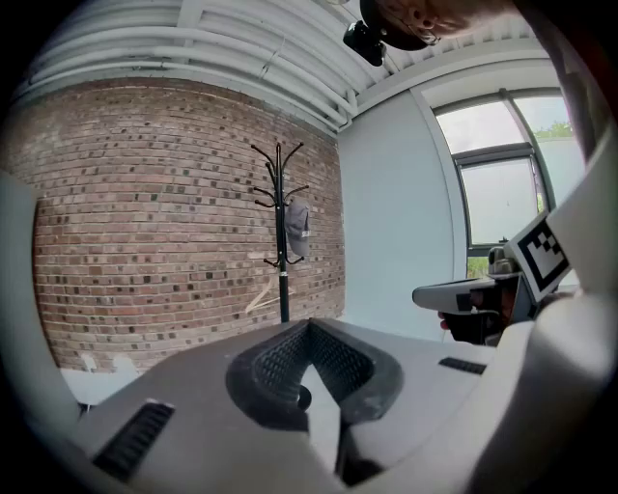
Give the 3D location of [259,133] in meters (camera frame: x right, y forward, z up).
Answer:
(-0.435, 1.042, 0.992)

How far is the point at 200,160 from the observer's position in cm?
77.2

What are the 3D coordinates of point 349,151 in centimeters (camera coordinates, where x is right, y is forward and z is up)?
(50.0, 161.2, 120.6)

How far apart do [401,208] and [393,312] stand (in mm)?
1029

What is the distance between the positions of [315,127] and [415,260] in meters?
1.840

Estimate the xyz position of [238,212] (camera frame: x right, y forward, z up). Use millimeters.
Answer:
(-505, 959, 246)

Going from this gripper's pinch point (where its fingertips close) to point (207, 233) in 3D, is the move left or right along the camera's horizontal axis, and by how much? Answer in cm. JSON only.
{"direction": "left", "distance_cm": 66.6}

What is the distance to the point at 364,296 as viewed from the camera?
1.529 m

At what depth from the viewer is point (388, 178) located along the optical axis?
4.258 ft

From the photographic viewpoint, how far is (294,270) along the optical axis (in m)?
1.254

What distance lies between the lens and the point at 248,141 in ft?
3.237

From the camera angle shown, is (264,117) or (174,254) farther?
(264,117)

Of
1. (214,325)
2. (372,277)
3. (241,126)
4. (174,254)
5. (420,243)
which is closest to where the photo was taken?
(174,254)

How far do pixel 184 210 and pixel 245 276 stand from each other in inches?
23.49

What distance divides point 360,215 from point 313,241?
2.071 ft

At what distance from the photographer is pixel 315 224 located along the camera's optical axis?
4.665 feet

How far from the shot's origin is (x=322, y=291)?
1.456 m

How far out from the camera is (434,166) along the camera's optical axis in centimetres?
97.4

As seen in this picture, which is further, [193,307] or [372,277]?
[372,277]

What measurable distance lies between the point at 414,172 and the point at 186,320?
2161mm

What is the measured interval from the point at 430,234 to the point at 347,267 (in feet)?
3.099

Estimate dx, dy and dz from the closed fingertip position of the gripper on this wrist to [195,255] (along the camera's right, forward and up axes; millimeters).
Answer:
(-718, 665, 4)

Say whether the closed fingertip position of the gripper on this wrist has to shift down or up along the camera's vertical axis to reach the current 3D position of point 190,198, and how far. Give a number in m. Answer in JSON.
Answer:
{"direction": "up", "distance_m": 0.367}

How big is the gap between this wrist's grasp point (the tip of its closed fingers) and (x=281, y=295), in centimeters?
77.7

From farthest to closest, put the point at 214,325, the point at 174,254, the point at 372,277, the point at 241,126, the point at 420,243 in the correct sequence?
1. the point at 372,277
2. the point at 420,243
3. the point at 241,126
4. the point at 214,325
5. the point at 174,254

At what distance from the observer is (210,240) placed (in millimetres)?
836
